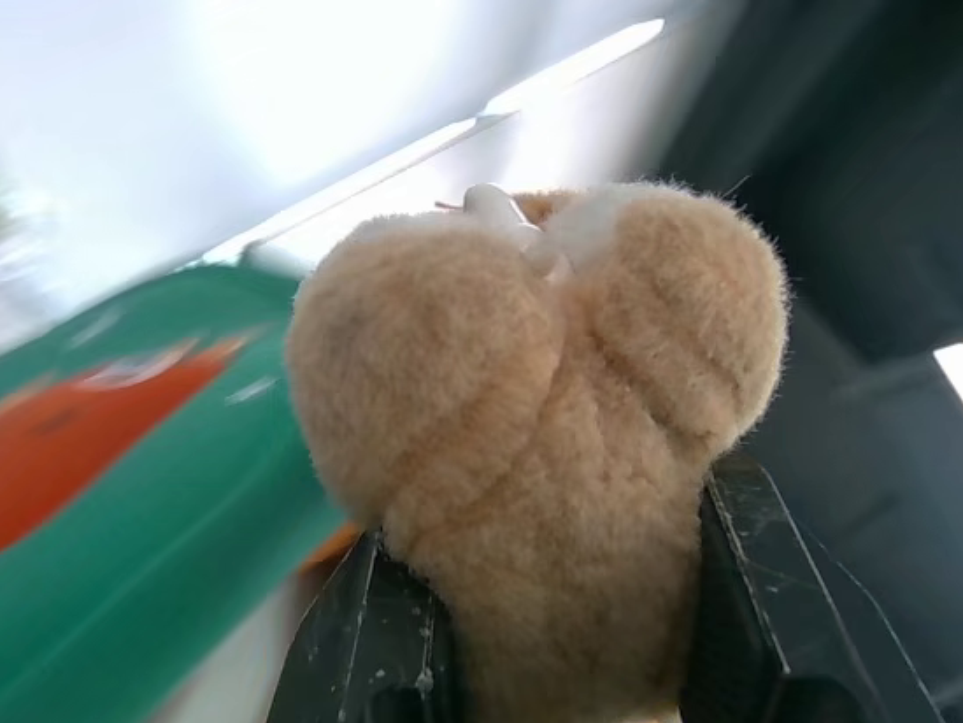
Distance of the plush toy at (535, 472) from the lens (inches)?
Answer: Measured from the camera, the plush toy at (535, 472) is 2.7in away.
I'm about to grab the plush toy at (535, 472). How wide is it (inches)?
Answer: A grasp on the plush toy at (535, 472) requires a jaw opening of about 1.9in.
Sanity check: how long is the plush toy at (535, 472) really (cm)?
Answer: The longest visible dimension of the plush toy at (535, 472) is 7.6cm.
